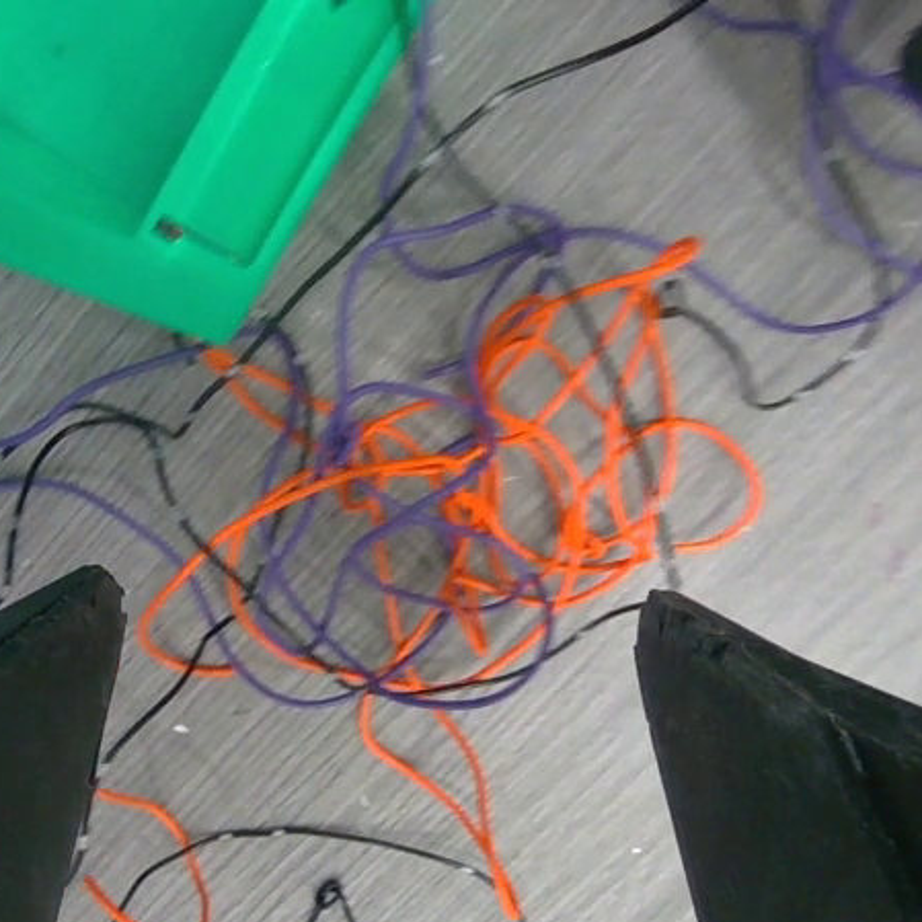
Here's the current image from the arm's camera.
Nudging the bright green plastic bin at (103, 138) so it sits nearer the image's vertical centre line means moving it which way, left or right? Format: JSON Answer: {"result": "right"}
Which side of centre would the bright green plastic bin at (103, 138) appear on in a copy of this photo wrongly mirrored left-to-right once, right or left? Format: JSON Answer: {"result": "right"}
